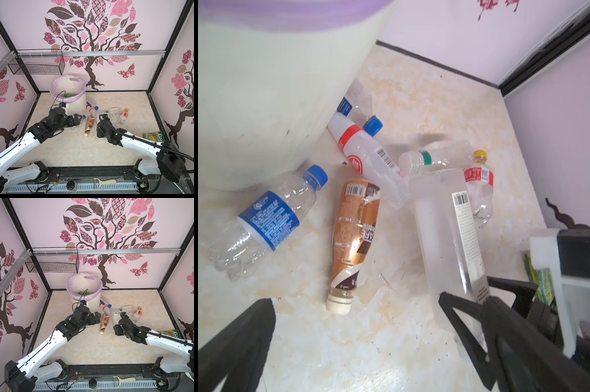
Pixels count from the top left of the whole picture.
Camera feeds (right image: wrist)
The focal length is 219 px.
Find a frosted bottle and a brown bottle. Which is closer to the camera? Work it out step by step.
Frosted bottle: at (445, 230), depth ≈ 24.5 cm
Brown bottle: at (357, 234), depth ≈ 29.0 cm
Comparison: 24.5 < 29.0
Answer: frosted bottle
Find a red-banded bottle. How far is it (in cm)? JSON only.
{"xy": [364, 153], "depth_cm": 34.2}
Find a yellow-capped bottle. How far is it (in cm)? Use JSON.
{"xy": [478, 183], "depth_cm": 43.9}
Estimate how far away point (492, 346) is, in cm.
8.8
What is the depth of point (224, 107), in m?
0.129
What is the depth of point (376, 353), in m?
0.305
